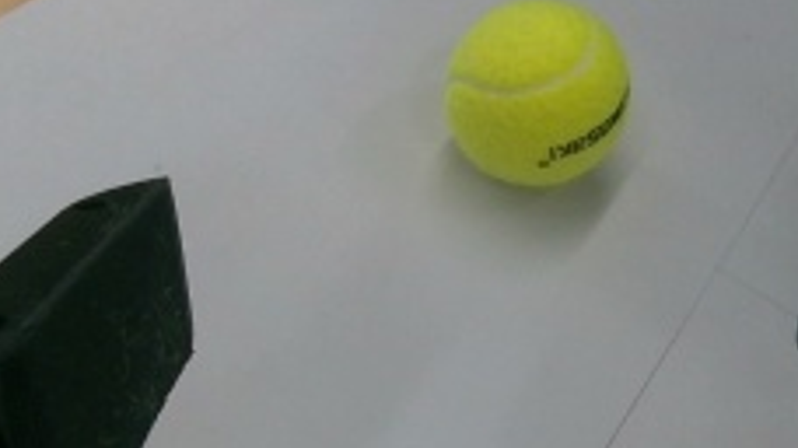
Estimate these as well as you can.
Set the gripper width for the yellow ball at x=537, y=68: how wide is it? Answer in centimetres. A rough figure will do. Answer in JSON.

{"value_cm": 6}

distance from camera to the yellow ball at x=537, y=68? Answer in centimetres. A rough figure will do. Answer in JSON.

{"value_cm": 25}

